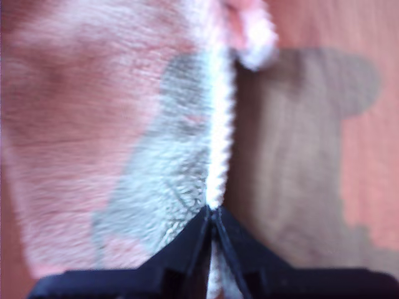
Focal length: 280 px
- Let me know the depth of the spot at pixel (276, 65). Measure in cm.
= 12.6
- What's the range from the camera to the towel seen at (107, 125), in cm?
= 16.1
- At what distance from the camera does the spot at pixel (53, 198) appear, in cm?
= 17.7
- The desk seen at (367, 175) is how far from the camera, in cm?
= 11.4
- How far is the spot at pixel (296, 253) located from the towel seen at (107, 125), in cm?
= 12.0
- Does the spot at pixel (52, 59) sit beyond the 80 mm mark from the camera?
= Yes
